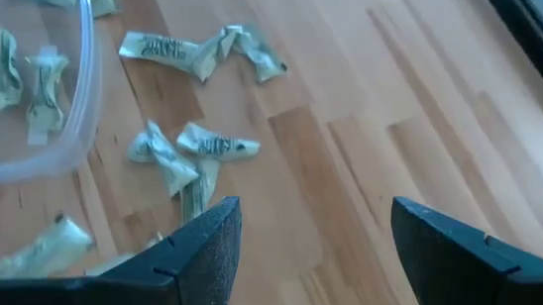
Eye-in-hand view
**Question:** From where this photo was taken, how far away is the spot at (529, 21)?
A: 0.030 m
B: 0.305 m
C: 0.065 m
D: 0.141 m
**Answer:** B: 0.305 m

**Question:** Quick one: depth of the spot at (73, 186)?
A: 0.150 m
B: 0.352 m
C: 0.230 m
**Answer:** C: 0.230 m

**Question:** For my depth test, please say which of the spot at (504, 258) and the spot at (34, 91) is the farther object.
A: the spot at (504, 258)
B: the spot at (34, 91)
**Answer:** B: the spot at (34, 91)

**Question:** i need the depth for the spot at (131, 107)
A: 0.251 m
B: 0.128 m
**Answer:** A: 0.251 m

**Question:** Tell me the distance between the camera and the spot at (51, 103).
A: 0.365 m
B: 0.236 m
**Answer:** B: 0.236 m

